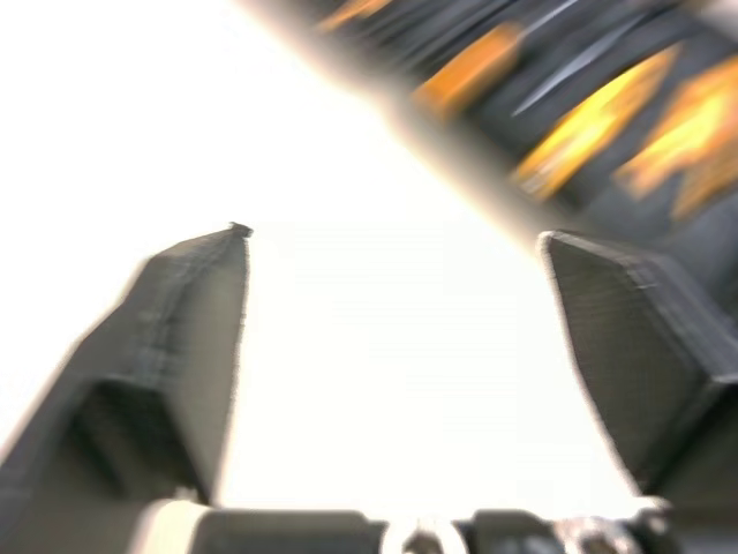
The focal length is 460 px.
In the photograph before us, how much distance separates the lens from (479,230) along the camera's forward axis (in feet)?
0.649

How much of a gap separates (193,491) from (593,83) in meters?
0.256

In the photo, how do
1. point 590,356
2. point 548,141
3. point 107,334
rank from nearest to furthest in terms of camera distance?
point 107,334 → point 590,356 → point 548,141

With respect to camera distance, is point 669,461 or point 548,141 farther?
point 548,141

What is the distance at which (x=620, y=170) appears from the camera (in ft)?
0.697

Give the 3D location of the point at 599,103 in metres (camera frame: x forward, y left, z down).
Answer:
(0.228, -0.116, -0.087)

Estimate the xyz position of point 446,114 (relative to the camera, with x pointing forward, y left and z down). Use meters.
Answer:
(0.228, -0.039, -0.081)

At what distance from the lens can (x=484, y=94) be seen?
23.3 cm

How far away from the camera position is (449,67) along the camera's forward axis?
0.756 feet

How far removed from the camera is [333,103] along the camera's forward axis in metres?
0.230

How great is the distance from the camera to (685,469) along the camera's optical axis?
62mm

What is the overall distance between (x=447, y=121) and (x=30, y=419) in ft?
0.705

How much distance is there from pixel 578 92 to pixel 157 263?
23.4cm

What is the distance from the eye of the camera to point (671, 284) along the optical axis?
0.216 ft

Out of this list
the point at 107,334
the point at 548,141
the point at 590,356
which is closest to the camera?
the point at 107,334

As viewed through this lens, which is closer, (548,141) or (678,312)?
(678,312)

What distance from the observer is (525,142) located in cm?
22.5

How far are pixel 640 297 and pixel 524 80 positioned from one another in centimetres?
20.5

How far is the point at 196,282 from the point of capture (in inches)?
2.70

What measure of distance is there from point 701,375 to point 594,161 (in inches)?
7.27

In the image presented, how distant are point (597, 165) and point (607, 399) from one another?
17.0 cm

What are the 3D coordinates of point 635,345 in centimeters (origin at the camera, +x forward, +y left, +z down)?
(6.8, -4.0, 1.1)
